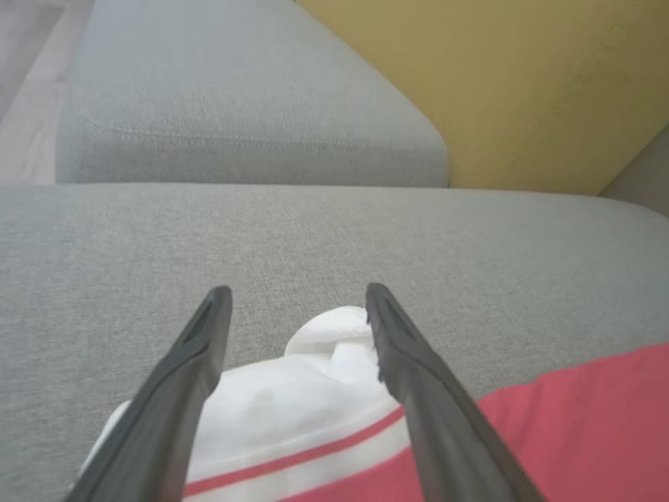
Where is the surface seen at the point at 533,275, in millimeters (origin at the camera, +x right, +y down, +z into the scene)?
(153, 19, 278)

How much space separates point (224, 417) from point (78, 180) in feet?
1.232

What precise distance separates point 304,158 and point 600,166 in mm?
519

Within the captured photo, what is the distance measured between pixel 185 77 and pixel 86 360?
39.8 centimetres

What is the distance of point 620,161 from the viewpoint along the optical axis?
0.635m

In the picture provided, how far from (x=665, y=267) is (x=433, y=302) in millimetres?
313

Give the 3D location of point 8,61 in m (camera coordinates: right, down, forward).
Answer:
(-1.108, -0.656, 1.024)

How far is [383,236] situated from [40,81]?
133.4 cm

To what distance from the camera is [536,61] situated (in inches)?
19.82

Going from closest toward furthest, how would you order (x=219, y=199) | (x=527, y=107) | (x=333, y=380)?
(x=333, y=380), (x=219, y=199), (x=527, y=107)

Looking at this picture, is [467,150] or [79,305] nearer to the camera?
[79,305]

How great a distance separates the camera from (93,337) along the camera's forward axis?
0.143m

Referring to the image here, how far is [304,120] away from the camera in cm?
45.3

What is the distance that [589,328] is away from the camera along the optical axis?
247 millimetres

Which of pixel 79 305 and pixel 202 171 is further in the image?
pixel 202 171

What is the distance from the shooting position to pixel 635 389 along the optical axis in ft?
0.695

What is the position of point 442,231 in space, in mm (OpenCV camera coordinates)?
(90, -16, 298)

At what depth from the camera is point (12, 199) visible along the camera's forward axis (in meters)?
0.194

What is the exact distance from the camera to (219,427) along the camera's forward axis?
0.111 meters

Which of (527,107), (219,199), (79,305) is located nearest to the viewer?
(79,305)

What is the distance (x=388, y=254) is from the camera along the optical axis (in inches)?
9.84

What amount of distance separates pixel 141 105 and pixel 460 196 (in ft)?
1.193

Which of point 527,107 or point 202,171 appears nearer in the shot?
point 202,171
